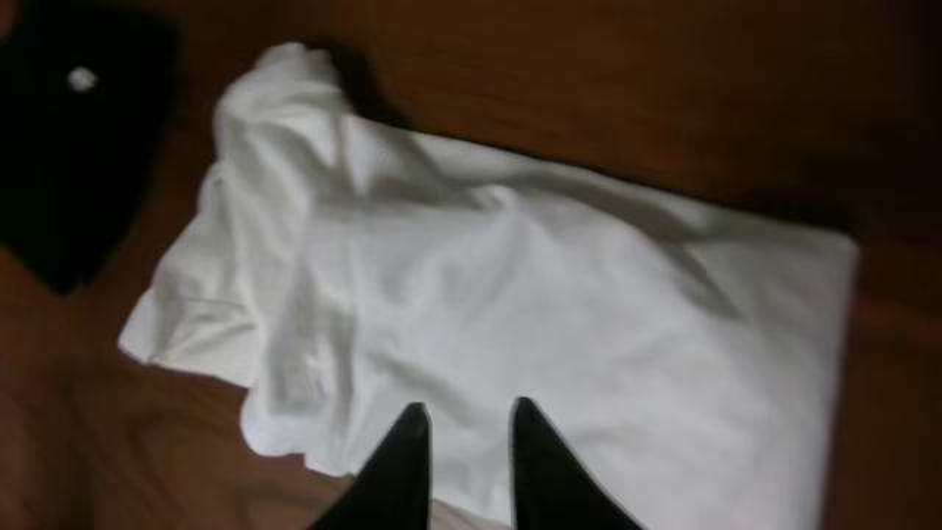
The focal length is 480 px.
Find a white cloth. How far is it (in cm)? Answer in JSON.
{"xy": [401, 267], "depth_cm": 26.1}
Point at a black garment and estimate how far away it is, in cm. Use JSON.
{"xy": [77, 134], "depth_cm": 34.5}
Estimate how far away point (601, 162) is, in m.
0.25
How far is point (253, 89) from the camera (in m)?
0.28
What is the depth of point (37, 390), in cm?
39.6
